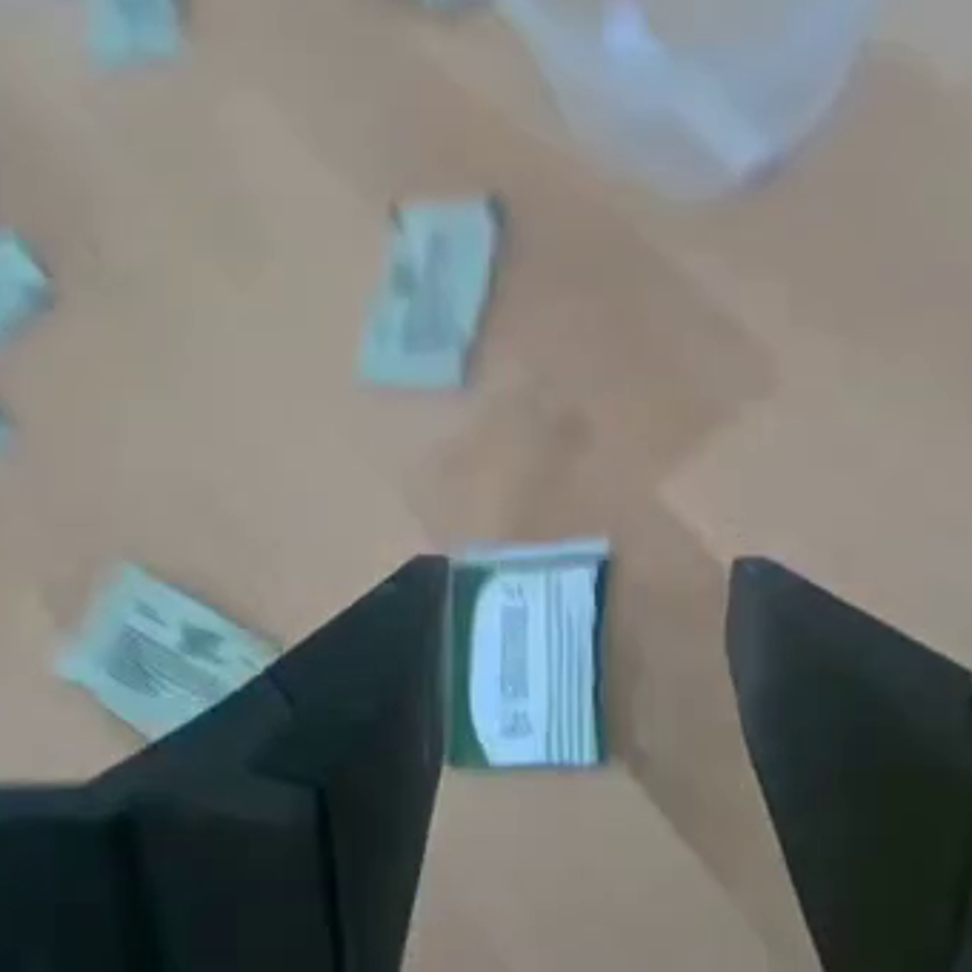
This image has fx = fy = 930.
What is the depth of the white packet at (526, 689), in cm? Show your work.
Actual span ≈ 5.0 cm
Opposite edges: (525, 768), (529, 548)
Span in pixels = √((529 - 525)² + (768 - 548)²) = 220 px
Depth = focal length × actual span / span in pixels = 930 × 5.0 / 220 = 21.1 cm
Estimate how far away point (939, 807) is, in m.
0.062
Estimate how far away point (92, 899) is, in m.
0.036
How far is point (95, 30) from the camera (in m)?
0.335
